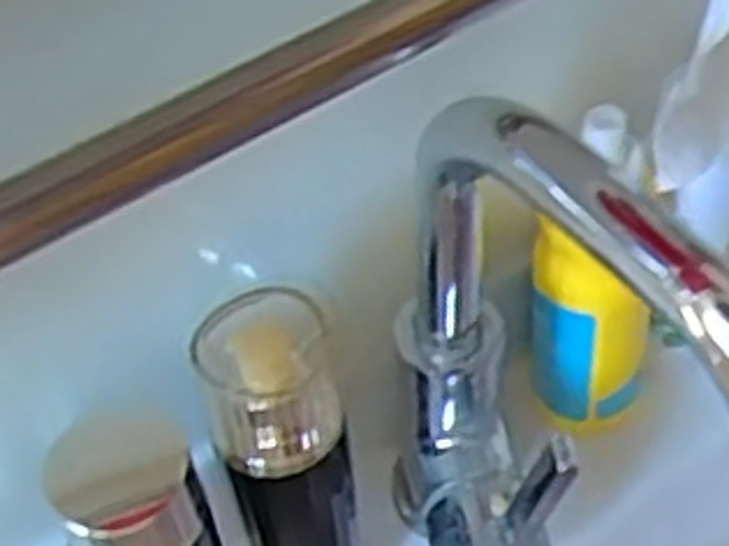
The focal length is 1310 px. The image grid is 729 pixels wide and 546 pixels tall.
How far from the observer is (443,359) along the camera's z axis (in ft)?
1.562

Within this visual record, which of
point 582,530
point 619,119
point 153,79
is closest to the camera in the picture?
point 153,79

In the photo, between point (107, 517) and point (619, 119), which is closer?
point (107, 517)

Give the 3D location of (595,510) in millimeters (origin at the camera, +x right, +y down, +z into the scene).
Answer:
(97, 100, 547)

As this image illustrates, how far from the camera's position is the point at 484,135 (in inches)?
14.92

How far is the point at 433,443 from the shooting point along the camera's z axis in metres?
0.496

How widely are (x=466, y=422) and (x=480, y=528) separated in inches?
1.62

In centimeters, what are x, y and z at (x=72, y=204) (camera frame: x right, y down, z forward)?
(-6.9, -1.6, 31.2)

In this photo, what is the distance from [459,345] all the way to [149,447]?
0.406ft

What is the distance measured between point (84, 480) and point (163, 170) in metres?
0.132

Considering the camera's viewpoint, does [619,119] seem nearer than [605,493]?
Yes

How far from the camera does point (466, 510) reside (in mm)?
485

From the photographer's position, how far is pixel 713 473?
1.872ft

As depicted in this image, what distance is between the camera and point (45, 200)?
12.17 inches

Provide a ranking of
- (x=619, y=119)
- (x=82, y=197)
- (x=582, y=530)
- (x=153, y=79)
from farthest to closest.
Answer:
1. (x=582, y=530)
2. (x=619, y=119)
3. (x=153, y=79)
4. (x=82, y=197)

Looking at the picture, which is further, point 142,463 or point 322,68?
point 142,463

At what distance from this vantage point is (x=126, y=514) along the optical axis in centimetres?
41.6

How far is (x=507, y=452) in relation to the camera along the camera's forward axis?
49.2 cm

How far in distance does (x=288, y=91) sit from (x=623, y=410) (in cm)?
29.3

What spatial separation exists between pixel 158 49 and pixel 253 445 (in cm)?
13.2

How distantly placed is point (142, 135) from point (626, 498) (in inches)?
12.42

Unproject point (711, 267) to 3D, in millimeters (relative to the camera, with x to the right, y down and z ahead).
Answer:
(91, -2, 341)

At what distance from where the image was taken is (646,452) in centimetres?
55.4
